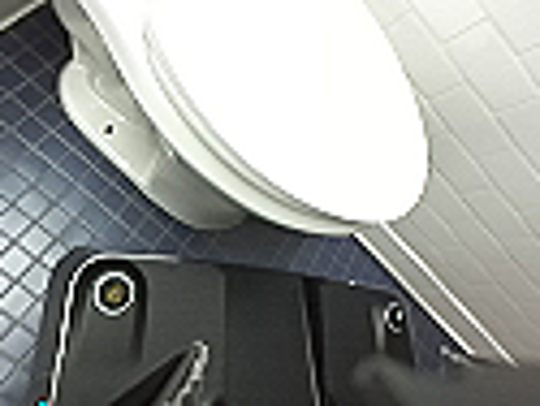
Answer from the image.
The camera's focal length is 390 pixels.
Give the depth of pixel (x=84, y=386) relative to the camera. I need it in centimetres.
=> about 46.2 centimetres
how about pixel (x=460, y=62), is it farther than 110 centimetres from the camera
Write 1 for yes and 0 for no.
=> 0
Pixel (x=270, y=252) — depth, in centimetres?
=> about 99.3 centimetres
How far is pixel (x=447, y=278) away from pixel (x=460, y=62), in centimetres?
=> about 65.1 centimetres
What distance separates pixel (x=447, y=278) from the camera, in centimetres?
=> about 113.3 centimetres
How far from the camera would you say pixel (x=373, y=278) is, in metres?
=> about 1.168 metres
